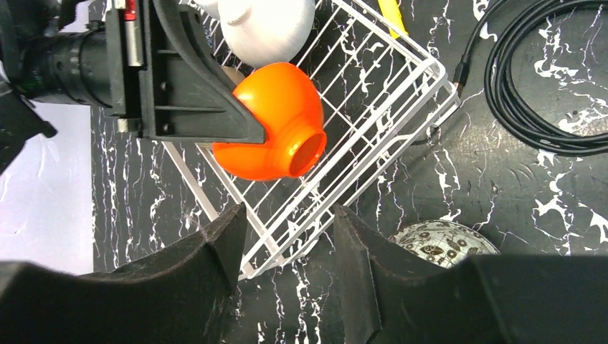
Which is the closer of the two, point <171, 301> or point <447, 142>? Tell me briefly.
Of point <171, 301> and point <447, 142>, nearest the camera position is point <171, 301>.
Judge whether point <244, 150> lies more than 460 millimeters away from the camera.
no
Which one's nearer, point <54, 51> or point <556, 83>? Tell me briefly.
Of point <54, 51> and point <556, 83>, nearest the camera position is point <54, 51>.
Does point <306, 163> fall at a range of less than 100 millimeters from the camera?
no
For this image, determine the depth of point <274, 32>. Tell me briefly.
The depth of point <274, 32> is 332 millimeters.
